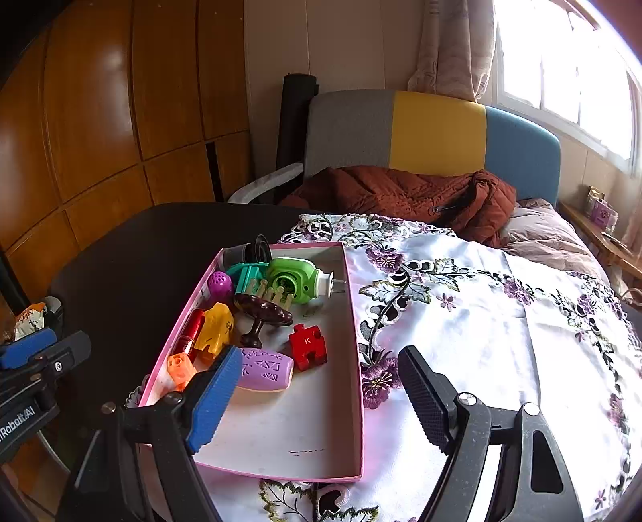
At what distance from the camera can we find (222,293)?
0.278 meters

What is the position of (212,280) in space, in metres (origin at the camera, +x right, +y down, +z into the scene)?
(-0.127, 0.000, 0.274)

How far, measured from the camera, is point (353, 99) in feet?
2.702

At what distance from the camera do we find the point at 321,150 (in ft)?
3.151

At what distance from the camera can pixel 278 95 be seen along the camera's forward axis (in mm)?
1103

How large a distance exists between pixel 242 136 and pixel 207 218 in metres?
0.994

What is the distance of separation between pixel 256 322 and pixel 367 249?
0.738ft

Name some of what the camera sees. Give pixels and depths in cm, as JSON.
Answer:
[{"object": "pink tray", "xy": [353, 361], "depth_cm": 20.8}]

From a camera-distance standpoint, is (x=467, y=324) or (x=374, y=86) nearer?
(x=467, y=324)

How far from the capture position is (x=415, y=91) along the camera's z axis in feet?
2.673

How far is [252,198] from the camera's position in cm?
76.5

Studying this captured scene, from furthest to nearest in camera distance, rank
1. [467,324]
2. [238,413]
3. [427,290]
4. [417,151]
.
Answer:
[417,151]
[427,290]
[467,324]
[238,413]

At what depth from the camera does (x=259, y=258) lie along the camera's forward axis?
1.032ft

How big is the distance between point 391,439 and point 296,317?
0.166 meters

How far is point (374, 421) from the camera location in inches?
7.04

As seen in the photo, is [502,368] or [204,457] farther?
[502,368]

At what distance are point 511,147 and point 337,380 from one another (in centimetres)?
102.8

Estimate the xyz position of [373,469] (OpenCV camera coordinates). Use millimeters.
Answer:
(41, 144, 144)
